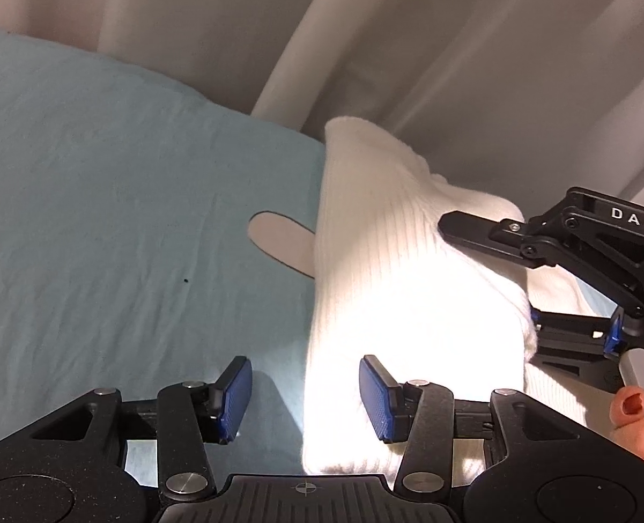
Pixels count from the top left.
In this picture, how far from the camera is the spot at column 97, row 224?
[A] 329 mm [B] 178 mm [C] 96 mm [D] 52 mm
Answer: B
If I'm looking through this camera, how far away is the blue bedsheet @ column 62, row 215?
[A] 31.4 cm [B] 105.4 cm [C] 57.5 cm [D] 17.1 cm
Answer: D
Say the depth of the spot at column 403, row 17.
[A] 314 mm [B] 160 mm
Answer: A
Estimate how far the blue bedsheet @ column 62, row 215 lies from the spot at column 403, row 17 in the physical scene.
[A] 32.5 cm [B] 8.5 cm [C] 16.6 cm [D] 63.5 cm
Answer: A
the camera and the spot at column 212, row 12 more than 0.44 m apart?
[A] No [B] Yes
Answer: A
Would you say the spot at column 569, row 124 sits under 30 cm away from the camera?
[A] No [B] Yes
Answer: A
